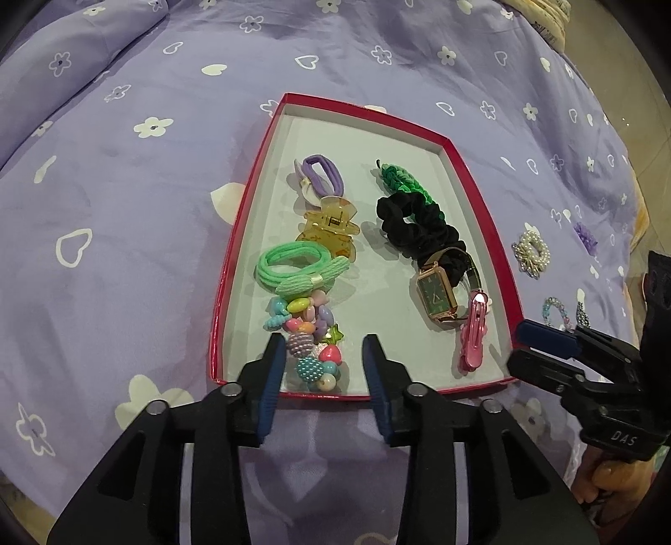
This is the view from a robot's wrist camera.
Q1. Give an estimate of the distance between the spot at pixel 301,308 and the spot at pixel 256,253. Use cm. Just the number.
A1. 4.9

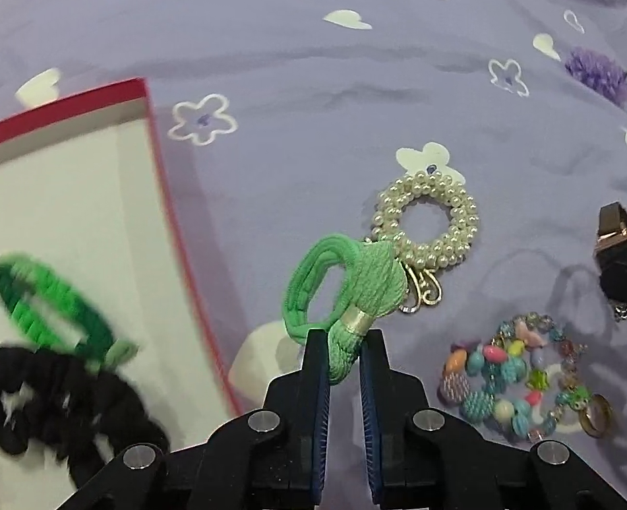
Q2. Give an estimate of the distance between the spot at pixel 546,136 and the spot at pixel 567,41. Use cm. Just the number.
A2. 22.7

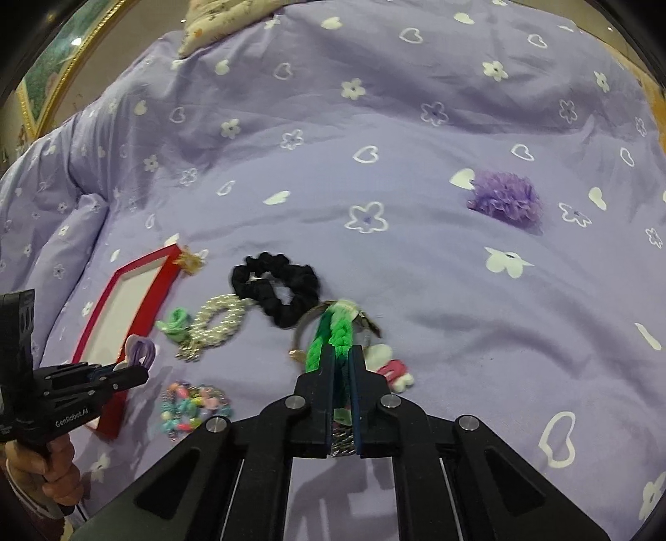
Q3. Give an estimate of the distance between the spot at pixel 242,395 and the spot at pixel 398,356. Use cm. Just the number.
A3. 11.9

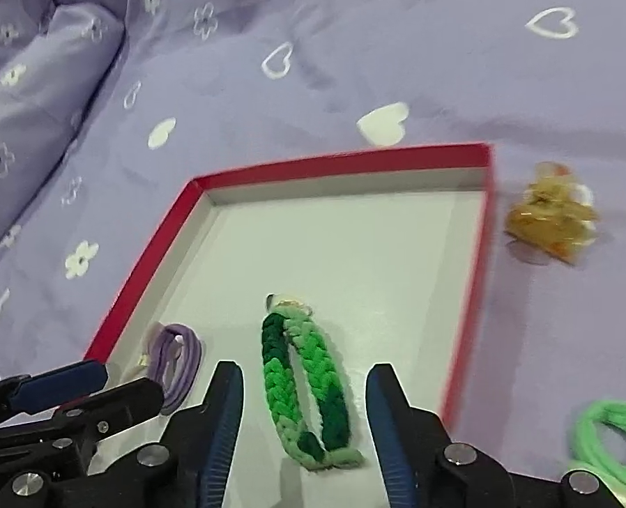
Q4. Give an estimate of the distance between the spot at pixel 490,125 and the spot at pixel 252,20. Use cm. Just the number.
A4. 28.7

